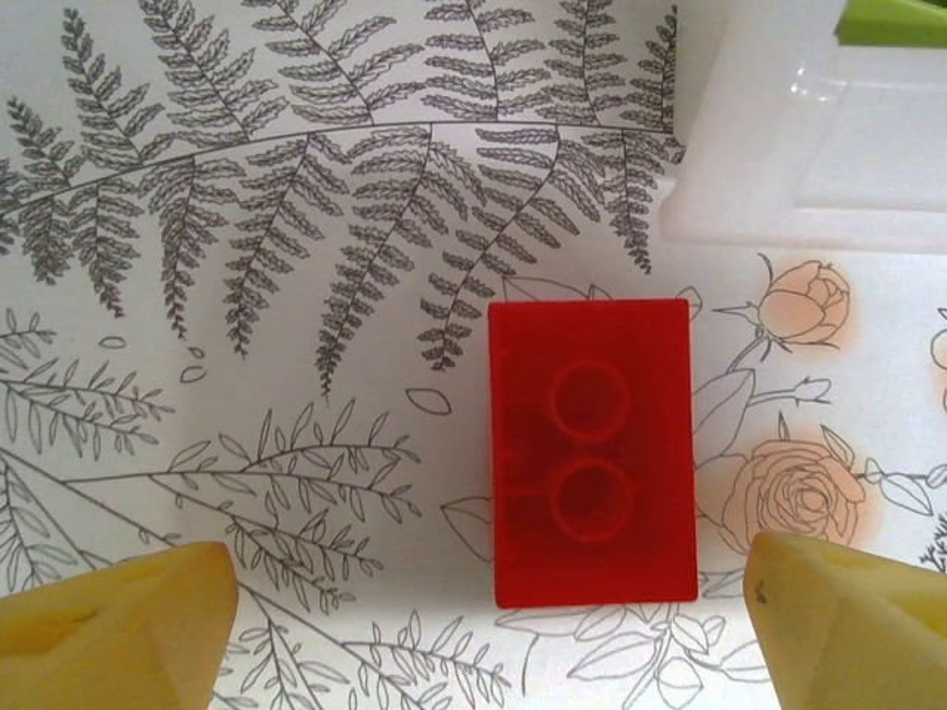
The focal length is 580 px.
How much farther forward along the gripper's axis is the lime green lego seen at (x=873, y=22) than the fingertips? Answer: 40 millimetres.
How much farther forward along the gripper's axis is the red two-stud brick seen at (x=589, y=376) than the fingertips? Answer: 12 millimetres.
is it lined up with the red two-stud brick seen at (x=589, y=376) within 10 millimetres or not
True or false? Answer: False.
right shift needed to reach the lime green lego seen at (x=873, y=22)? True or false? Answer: True.
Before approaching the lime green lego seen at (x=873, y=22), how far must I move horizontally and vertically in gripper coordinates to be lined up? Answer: Right: 64 millimetres; up: 80 millimetres.
